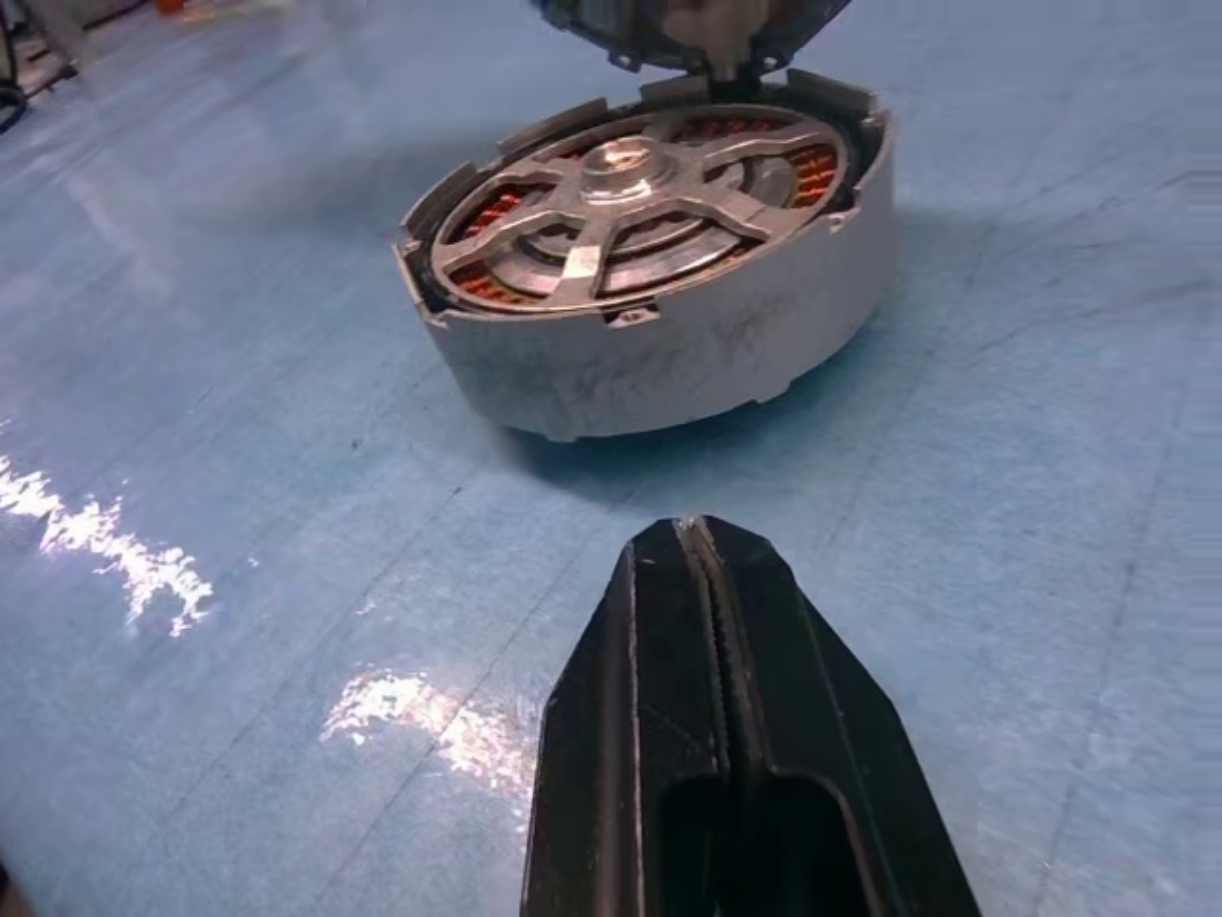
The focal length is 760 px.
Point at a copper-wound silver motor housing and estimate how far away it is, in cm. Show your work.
Location: (659, 258)
Endpoints: (426, 323), (893, 190)
Span in the image = √((893 − 426)² + (323 − 190)²) = 486 px
Real span ≈ 8.2 cm
Distance = focal length × real span / span in the image = 760 × 8.2 / 486 = 12.8 cm
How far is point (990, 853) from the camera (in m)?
0.082
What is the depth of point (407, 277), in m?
0.137
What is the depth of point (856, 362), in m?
0.141
